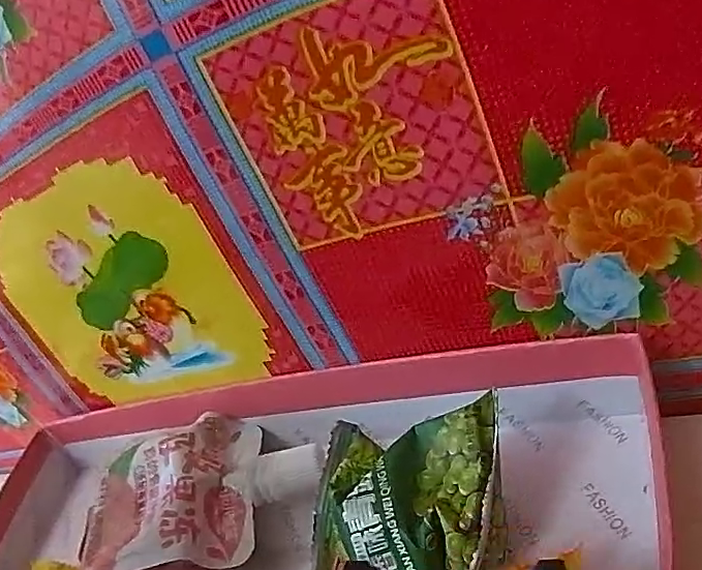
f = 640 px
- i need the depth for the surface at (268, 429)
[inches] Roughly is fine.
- 9 inches from the camera.
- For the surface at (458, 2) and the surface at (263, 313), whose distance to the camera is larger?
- The surface at (263, 313) is deeper.
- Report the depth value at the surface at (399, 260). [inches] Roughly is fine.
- That's 7 inches.
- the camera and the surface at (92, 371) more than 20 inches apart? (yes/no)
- No
